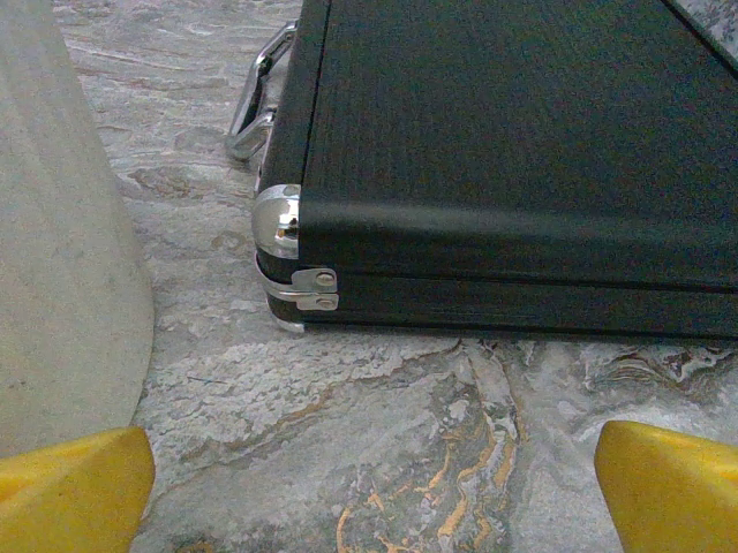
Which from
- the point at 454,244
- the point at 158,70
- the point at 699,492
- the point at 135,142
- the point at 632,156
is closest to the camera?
the point at 699,492

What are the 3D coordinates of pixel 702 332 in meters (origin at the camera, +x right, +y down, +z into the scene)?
(0.124, 0.021, 0.166)

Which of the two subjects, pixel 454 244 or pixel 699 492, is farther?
pixel 454 244

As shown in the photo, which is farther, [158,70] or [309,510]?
[158,70]

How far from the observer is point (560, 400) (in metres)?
0.165

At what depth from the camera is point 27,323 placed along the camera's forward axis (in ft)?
0.318

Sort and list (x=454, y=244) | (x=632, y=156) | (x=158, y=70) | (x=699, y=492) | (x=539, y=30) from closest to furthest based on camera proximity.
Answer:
(x=699, y=492) → (x=454, y=244) → (x=632, y=156) → (x=539, y=30) → (x=158, y=70)

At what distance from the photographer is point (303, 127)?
14.8cm

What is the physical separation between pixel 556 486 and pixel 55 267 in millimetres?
157

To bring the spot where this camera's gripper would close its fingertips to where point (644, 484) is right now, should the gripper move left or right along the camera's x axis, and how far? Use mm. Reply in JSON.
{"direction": "right", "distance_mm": 48}

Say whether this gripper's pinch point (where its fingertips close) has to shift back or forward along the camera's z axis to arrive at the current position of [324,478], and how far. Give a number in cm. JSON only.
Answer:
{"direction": "forward", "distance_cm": 4.9}

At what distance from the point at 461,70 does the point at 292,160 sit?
87 millimetres

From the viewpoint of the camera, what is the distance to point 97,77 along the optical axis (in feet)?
0.883

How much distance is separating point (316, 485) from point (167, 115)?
0.706ft

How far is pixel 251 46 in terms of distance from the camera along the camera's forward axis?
307mm

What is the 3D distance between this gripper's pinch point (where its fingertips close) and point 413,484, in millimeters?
60

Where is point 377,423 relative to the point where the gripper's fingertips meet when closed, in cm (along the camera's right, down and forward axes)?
(0.1, 1.5, 6.1)

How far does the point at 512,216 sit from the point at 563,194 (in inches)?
0.81

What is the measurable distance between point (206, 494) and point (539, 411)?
115mm

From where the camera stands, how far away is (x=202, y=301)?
17.9cm

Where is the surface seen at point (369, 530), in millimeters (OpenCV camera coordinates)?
(0, 76, 134)

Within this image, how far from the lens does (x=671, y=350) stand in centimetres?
18.2

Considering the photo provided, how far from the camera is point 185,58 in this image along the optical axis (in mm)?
292

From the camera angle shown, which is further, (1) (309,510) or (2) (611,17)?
(2) (611,17)

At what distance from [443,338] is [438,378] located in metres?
0.017

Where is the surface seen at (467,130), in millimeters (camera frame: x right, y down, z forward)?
(33, -50, 154)

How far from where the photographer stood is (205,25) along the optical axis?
32.3 cm
